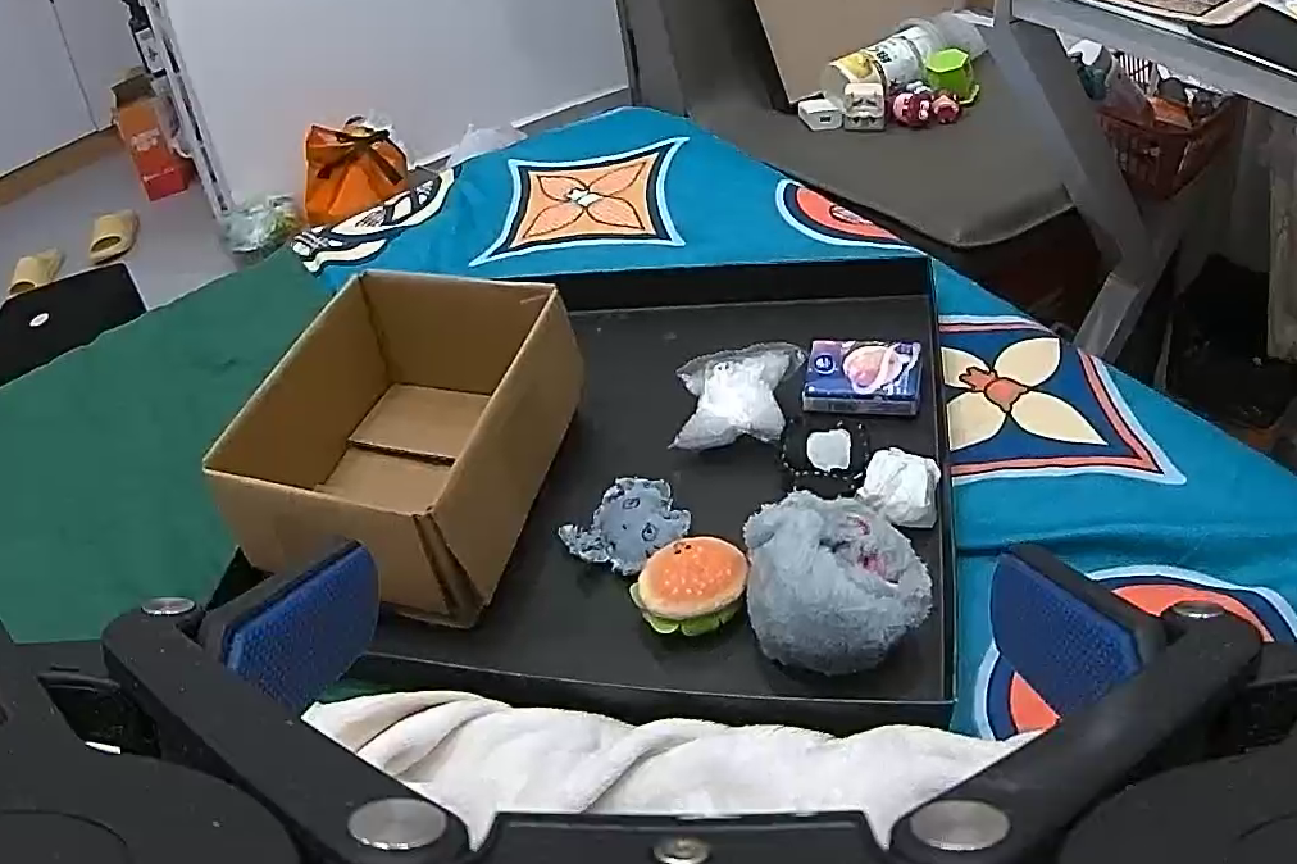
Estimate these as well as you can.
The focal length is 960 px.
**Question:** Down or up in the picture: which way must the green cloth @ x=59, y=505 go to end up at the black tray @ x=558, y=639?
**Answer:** Down

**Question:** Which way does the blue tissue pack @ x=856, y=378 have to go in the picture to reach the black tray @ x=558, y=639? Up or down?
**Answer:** Down

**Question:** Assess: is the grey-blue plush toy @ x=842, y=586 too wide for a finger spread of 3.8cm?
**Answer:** Yes

